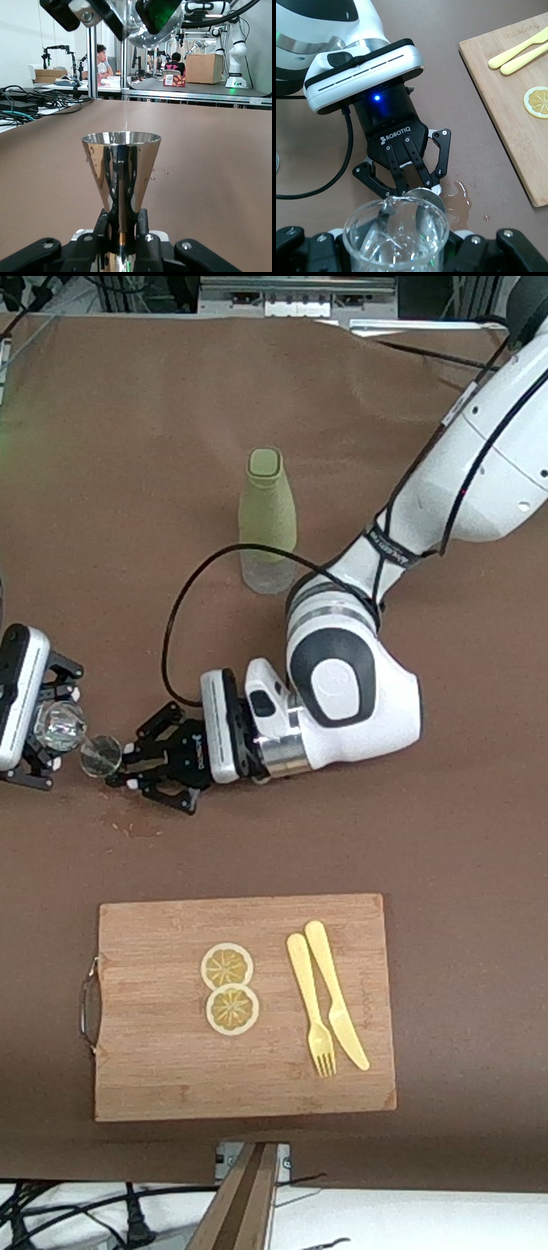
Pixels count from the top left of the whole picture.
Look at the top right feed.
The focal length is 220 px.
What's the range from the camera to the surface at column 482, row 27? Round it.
46 cm
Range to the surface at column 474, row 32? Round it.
46 cm
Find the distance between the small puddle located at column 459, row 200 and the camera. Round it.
33 cm
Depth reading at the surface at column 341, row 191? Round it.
39 cm
